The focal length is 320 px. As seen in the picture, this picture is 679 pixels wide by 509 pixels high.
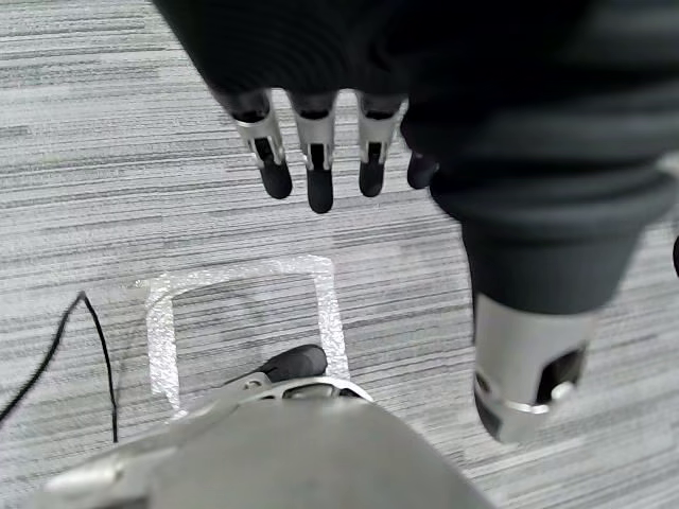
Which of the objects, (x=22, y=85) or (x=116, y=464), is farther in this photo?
(x=22, y=85)

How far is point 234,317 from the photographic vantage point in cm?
53.7

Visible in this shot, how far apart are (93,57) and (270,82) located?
72.8 cm

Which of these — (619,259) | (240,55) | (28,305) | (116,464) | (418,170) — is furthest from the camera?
(28,305)

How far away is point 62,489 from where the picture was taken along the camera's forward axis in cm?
11.1

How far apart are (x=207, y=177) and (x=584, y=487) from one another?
89.8cm

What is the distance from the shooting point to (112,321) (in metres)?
0.505

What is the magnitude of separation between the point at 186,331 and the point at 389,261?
0.369 m

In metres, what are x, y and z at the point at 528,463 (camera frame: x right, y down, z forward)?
(0.325, 0.362, 0.585)

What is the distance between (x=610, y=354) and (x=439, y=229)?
0.435 m

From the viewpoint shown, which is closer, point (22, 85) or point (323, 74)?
point (323, 74)

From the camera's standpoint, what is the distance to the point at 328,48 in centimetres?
6.1

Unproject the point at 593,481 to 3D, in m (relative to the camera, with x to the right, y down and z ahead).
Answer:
(0.462, 0.413, 0.607)

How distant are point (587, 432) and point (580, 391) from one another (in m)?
0.075

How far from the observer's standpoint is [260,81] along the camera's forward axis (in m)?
0.075

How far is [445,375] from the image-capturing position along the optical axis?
58.1 centimetres

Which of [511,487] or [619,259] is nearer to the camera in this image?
[619,259]

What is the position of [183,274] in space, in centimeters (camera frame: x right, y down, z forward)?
(-27.9, 1.5, 53.3)

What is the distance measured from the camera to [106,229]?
52.2 cm

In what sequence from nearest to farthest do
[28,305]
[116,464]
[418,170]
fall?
[116,464] < [418,170] < [28,305]

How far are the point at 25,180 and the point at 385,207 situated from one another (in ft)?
1.979

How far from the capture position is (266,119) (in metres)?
0.118

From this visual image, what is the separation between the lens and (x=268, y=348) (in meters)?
0.538
